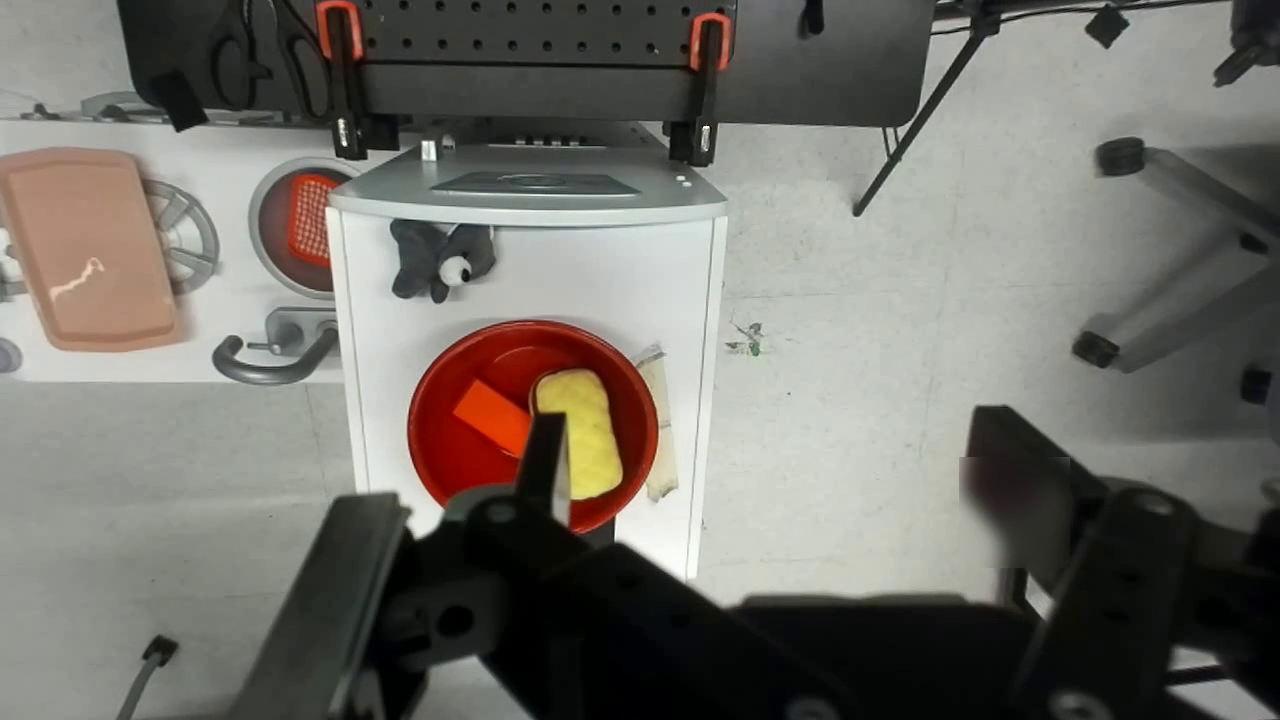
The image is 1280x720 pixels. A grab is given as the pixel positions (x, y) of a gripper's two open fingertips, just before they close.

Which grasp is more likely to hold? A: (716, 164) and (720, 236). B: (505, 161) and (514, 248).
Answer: B

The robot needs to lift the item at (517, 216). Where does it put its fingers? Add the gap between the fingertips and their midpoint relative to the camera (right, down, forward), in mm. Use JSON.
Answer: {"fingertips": [[530, 179], [531, 231]], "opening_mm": 31, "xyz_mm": [-65, -94, 447]}

